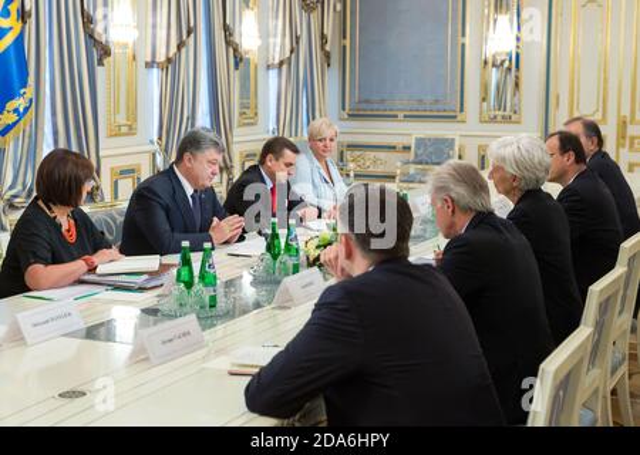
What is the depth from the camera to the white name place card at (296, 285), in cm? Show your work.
Edges: (271, 303), (326, 282)
Real span across the view: about 20.0 cm
Apparent span = sqrt((326 - 271)^2 + (303 - 282)^2) = 59 px
Focal length: about 900 px
Depth = focal length * real span / apparent span = 900 * 20.0 / 59 = 305.1 cm
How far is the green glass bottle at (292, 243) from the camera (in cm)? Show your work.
Edges: (292, 218), (292, 274)
Real span across the view: about 21.6 cm
Apparent span = 274 - 218 = 56 px
Depth = focal length * real span / apparent span = 900 * 21.6 / 56 = 347.1 cm
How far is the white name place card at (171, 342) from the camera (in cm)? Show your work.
Edges: (128, 359), (203, 333)
Real span across the view: about 21.3 cm
Apparent span = sqrt((203 - 128)^2 + (359 - 333)^2) = 79 px
Depth = focal length * real span / apparent span = 900 * 21.3 / 79 = 242.7 cm
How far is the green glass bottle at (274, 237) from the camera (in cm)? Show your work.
Edges: (273, 217), (273, 261)
Real span across the view: about 17.3 cm
Apparent span = 261 - 217 = 44 px
Depth = focal length * real span / apparent span = 900 * 17.3 / 44 = 353.9 cm
